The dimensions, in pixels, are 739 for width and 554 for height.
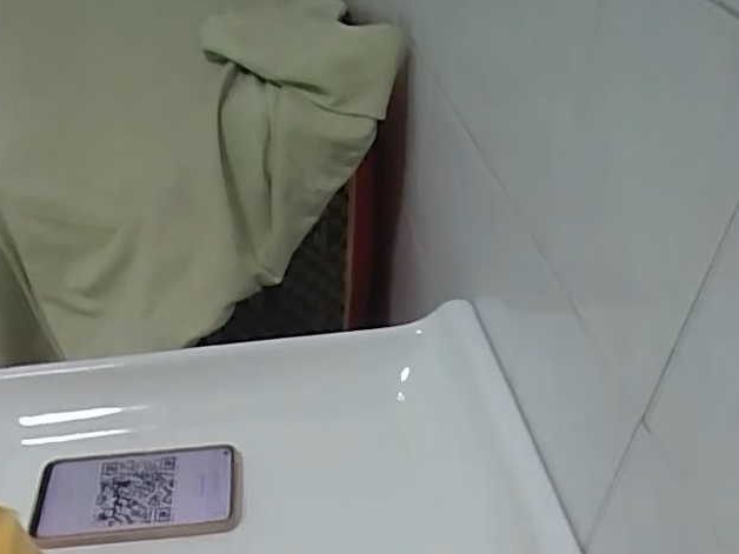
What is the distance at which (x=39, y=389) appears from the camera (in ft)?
1.92

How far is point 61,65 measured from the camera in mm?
1207

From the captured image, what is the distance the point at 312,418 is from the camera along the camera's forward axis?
613 millimetres

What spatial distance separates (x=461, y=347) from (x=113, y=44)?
826 mm

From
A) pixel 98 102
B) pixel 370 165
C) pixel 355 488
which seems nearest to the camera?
pixel 355 488

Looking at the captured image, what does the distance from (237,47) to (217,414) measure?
1.705 ft

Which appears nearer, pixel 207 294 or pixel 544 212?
pixel 207 294

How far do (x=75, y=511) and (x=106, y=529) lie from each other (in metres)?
0.03

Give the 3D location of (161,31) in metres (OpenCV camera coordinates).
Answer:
(-0.308, -0.364, 1.014)

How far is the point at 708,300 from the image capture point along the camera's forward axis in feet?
1.06

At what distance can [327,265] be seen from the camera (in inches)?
33.98

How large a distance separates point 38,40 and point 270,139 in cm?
70.3

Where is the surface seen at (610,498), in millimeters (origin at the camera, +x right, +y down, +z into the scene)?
(142, 131, 413)

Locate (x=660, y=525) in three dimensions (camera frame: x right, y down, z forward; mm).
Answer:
(163, 140, 393)

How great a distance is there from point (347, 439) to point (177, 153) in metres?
0.50

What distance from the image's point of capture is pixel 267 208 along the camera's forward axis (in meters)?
0.78

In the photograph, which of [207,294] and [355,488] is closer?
[355,488]

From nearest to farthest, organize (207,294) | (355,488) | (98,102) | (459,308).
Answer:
(355,488) < (459,308) < (207,294) < (98,102)

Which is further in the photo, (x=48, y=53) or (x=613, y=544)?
(x=48, y=53)

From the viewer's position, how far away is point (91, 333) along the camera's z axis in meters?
0.81

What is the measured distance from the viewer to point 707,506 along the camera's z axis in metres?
0.37

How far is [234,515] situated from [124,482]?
0.10 meters

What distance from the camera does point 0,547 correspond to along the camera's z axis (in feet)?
1.05
